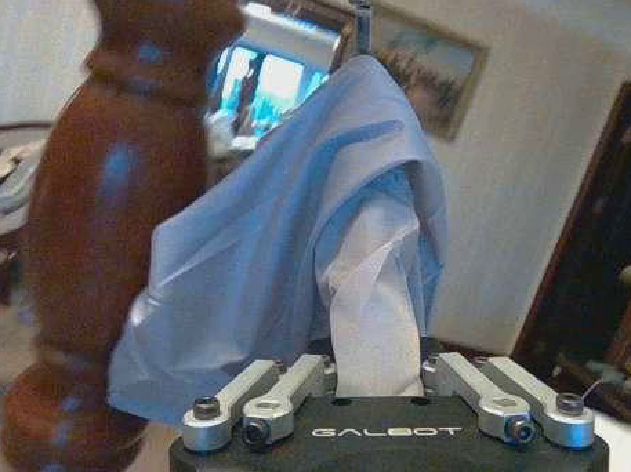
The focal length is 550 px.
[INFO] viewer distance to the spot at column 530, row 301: 3.78m
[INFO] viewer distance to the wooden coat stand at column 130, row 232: 0.25m
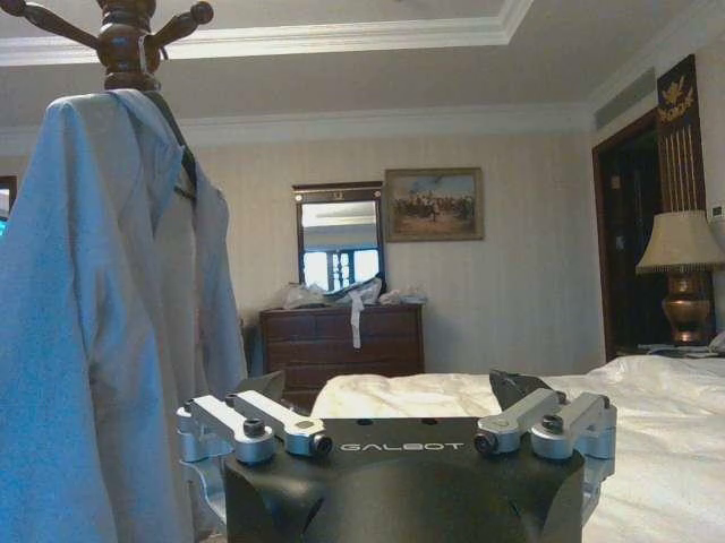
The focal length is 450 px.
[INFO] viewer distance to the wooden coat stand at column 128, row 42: 0.67m
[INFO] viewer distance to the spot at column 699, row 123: 2.56m
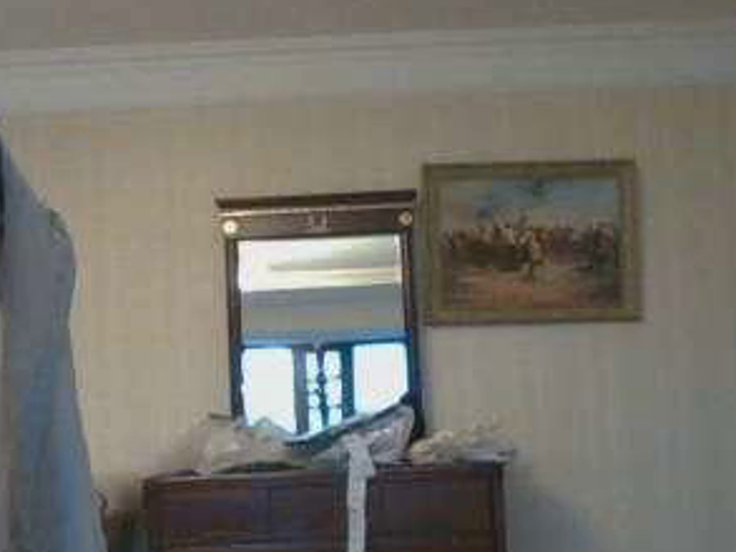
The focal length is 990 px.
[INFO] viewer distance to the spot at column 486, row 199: 3.83m
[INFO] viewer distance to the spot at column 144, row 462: 3.67m
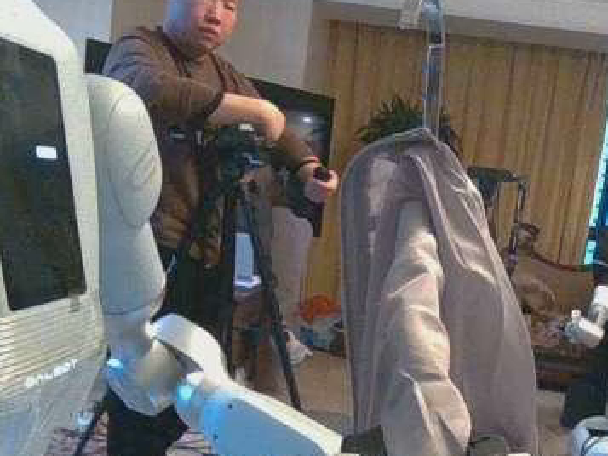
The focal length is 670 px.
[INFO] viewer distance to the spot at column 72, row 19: 4.04m
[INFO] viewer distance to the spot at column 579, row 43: 4.37m
